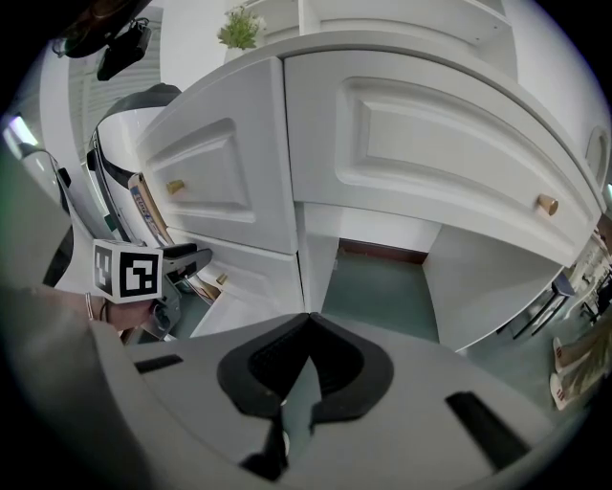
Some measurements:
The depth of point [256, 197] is 6.1 in.
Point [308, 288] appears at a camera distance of 11.0 in.
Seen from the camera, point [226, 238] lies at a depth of 8.8 in.
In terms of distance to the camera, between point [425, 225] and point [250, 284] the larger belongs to point [425, 225].
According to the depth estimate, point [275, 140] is 4.4 in from the camera.
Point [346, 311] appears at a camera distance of 25.7 in.
